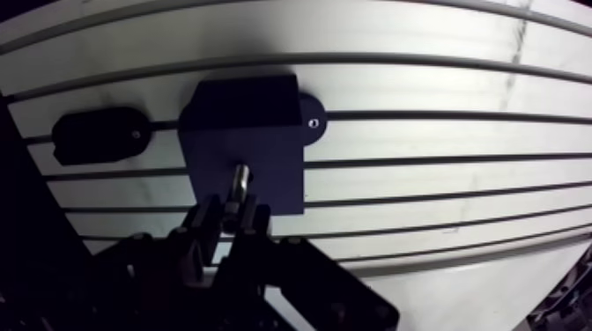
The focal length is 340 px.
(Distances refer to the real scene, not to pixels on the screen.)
(1) How far does the point at (413, 135) sit from the point at (424, 85)?
Solution: ~1.9 in
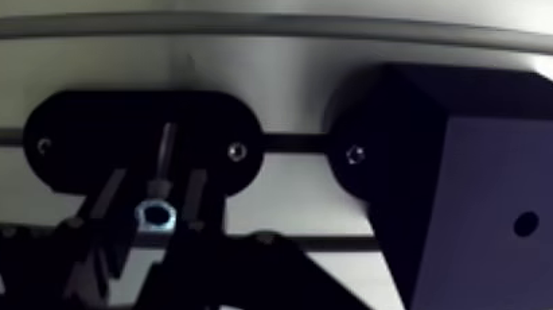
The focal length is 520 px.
(2) How far does the point at (353, 97) sit from the point at (501, 161)?
Solution: ~3.1 in
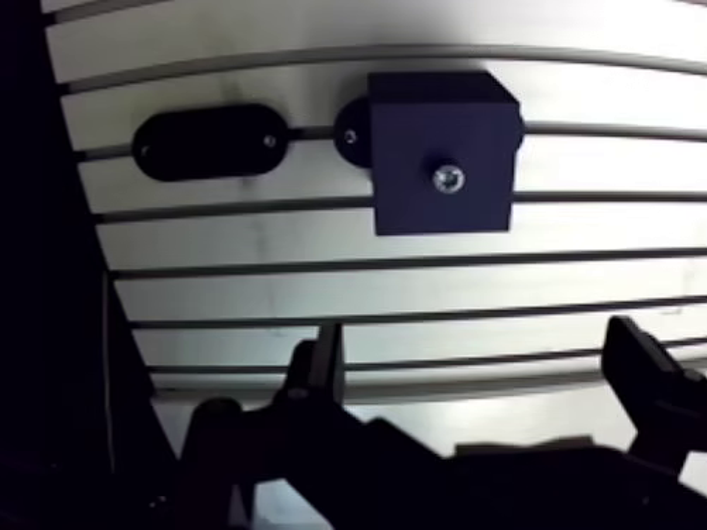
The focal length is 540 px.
(3) How far does the point at (536, 124) sit from the point at (442, 50)?
Solution: ~3.2 in
